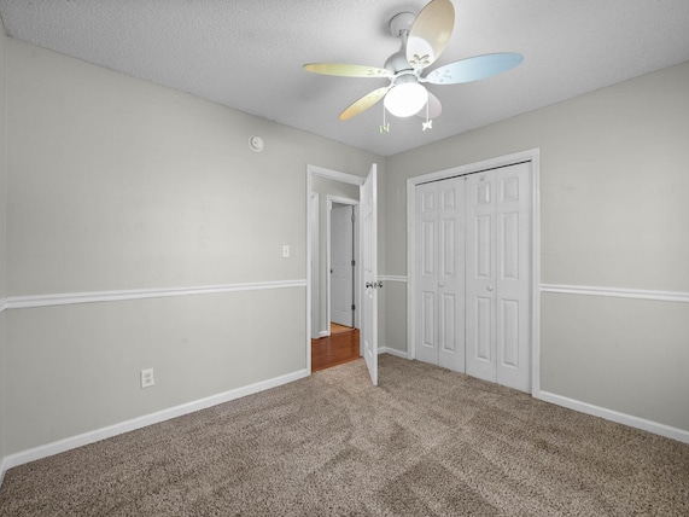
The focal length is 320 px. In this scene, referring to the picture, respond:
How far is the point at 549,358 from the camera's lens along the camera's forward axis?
260 cm

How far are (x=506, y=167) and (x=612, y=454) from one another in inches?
87.2

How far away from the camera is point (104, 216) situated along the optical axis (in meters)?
2.07

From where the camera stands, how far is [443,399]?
262cm

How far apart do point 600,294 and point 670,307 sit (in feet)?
1.21

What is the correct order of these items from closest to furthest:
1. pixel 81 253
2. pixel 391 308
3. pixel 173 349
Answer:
1. pixel 81 253
2. pixel 173 349
3. pixel 391 308

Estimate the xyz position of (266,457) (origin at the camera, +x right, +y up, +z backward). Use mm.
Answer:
(-456, -1157, -1862)

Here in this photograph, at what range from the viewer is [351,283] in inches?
207

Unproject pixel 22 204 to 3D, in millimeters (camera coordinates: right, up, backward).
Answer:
(-1827, 305, -1816)

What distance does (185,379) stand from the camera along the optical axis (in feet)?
7.88

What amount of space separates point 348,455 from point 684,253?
246 centimetres

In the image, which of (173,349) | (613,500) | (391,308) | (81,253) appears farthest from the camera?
(391,308)

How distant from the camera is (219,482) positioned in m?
1.66

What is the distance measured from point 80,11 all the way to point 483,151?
9.82ft

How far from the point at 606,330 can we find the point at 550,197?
3.55ft

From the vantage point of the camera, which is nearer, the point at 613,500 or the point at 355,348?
the point at 613,500

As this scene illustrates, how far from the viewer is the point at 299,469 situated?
1.75m

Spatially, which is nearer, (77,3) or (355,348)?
(77,3)

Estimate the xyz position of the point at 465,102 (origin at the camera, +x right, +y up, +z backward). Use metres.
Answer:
(0.95, 1.23, -2.51)

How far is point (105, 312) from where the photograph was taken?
6.81 feet

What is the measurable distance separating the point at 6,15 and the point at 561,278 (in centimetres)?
384

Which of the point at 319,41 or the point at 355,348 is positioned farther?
the point at 355,348

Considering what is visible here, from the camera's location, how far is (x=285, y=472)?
1.72 metres
